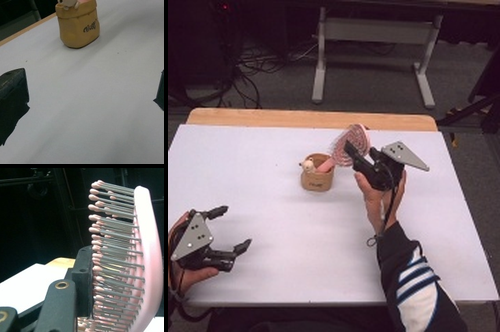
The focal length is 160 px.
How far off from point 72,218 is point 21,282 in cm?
100.1

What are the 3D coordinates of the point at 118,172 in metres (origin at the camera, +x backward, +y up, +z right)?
(-1.690, 0.830, 0.392)

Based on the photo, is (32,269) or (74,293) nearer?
(74,293)

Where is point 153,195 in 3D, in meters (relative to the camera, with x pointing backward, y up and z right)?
(-1.475, 0.522, 0.685)

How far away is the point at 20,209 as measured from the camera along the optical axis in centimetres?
123.9

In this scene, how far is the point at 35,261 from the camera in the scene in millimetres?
1359

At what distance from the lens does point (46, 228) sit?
4.605 feet

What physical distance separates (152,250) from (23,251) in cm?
130.7

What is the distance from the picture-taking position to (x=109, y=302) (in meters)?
0.08

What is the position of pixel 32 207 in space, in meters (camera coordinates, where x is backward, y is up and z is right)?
(-1.302, 0.329, -0.381)

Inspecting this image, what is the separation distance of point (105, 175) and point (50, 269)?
3.599 ft

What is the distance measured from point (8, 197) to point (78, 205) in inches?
20.63

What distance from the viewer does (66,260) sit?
62.6cm

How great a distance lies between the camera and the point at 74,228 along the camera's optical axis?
1448 millimetres

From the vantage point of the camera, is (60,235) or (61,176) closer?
(61,176)

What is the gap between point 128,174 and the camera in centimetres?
175.4

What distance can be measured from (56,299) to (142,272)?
39 mm

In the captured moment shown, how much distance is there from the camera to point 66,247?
1557 millimetres

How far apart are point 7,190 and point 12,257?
0.47 meters

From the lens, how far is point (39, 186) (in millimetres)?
1315

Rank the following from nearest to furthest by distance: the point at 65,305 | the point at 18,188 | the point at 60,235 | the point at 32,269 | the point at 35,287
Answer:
1. the point at 65,305
2. the point at 35,287
3. the point at 32,269
4. the point at 18,188
5. the point at 60,235

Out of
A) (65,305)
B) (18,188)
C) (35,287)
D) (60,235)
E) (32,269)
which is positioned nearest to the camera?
(65,305)

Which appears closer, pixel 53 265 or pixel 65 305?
pixel 65 305
